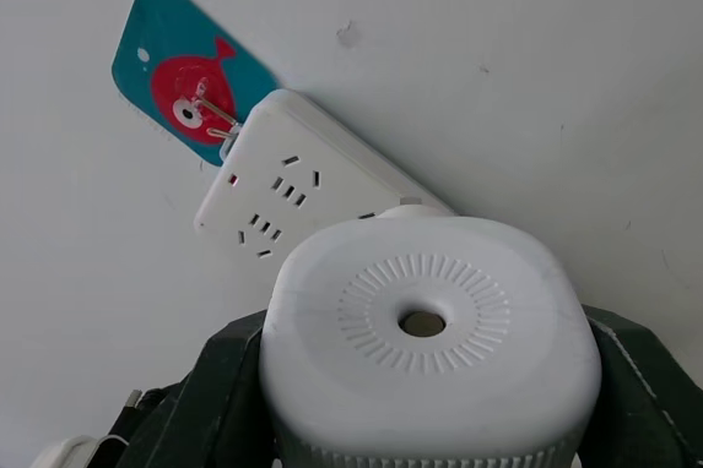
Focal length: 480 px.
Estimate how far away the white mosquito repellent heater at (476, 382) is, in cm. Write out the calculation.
Actual span ≈ 5.1 cm
Edge pixels: (263, 382), (599, 382)
Span in the image = 599 − 263 = 336 px
Depth = focal length × actual span / span in the image = 480 × 5.1 / 336 = 7.3 cm
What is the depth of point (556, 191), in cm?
23.4
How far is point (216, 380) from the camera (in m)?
0.069
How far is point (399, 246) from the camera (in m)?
0.095
